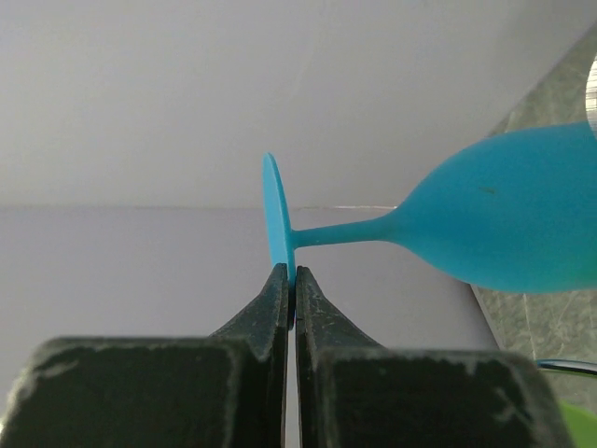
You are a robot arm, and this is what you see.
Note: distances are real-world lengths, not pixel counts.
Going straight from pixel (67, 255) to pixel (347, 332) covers four hundred forty-six millimetres.
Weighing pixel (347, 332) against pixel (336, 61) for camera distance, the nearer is pixel (347, 332).
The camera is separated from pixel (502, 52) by four hundred four millimetres.
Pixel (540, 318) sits four hundred forty-six millimetres from the camera.
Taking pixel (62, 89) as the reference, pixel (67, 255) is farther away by eighty-eight millimetres.
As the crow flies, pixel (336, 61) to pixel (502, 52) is one hundred ninety-four millimetres.
